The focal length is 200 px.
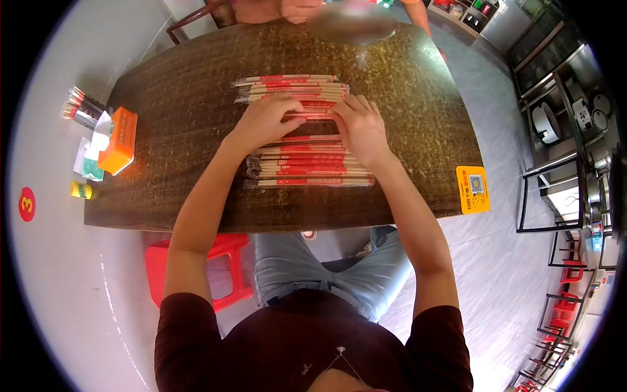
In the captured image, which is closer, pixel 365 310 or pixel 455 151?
pixel 455 151

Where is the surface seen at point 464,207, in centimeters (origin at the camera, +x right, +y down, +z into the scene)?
(29.5, 2.7, 32.6)

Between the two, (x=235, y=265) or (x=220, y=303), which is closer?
(x=220, y=303)

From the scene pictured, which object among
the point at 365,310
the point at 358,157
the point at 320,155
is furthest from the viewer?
the point at 365,310

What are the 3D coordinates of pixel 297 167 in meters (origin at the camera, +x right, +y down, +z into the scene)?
(-0.035, -0.044, 0.329)

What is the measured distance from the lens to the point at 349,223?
325 millimetres

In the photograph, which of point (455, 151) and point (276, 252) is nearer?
point (455, 151)

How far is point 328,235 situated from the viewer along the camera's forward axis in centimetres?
101.9

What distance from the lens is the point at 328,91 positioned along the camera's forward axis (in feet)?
1.158

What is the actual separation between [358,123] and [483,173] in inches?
12.95

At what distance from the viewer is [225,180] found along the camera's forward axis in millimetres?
279

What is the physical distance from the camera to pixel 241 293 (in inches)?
32.34

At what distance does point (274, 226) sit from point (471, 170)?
1.361ft

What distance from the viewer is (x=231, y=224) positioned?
1.046 feet

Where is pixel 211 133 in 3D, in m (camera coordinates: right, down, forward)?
(-0.212, -0.120, 0.344)

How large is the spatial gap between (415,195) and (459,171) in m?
0.163

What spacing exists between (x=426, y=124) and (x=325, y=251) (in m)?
0.762

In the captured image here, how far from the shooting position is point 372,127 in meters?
0.273

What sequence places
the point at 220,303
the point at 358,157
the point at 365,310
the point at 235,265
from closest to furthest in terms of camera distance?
the point at 358,157 < the point at 365,310 < the point at 220,303 < the point at 235,265

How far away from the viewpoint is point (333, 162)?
0.331 metres

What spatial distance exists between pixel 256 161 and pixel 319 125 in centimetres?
12.8

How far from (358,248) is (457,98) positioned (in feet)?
2.764

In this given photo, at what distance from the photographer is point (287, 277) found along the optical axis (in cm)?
50.0
